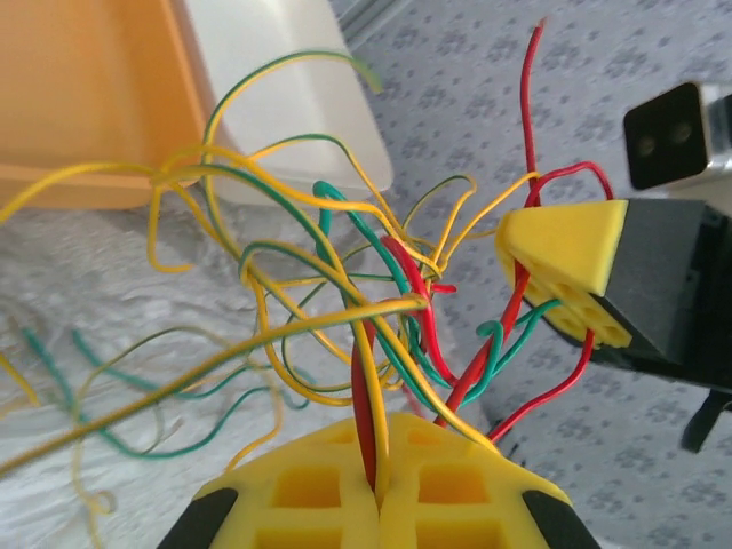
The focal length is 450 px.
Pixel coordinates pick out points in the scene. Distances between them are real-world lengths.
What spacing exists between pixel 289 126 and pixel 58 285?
1.137ft

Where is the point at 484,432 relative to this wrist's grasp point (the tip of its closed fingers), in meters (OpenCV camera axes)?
(0.172, 0.207, 0.593)

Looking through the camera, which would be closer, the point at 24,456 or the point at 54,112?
the point at 24,456

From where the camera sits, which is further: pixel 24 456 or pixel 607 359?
pixel 24 456

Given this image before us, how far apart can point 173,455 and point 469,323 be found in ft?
1.776

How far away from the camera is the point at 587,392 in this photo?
0.671 meters

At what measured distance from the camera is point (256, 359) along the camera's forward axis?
397 millimetres

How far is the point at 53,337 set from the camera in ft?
0.937

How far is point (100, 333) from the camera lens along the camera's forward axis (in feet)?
1.013

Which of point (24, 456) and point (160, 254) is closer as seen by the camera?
point (24, 456)

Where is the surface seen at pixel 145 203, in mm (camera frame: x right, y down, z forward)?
(-172, -55, 340)

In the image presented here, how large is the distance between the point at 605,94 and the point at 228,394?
0.608m

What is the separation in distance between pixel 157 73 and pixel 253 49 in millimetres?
225

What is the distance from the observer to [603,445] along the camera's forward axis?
0.667m

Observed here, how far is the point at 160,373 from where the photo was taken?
331 millimetres

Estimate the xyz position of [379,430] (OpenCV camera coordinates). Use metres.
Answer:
(0.001, 0.024, 0.069)

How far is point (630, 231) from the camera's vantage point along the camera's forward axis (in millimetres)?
153

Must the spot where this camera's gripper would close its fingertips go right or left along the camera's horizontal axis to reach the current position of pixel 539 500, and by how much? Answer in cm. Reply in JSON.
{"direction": "right", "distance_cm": 2.2}

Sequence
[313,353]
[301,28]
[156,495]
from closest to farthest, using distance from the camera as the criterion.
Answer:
[156,495], [313,353], [301,28]

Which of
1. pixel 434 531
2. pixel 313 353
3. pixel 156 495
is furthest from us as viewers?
pixel 313 353

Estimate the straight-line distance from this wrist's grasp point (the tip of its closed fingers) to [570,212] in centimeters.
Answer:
11.1

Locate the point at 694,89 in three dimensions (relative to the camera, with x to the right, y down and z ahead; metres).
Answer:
(0.136, -0.078, 0.187)

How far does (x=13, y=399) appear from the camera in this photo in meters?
0.259

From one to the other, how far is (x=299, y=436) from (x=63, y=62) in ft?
1.205

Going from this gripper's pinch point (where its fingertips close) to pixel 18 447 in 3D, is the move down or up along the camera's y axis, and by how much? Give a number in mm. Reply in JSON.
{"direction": "down", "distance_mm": 64}

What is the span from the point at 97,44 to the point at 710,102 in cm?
44.4

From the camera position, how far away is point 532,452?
728 millimetres
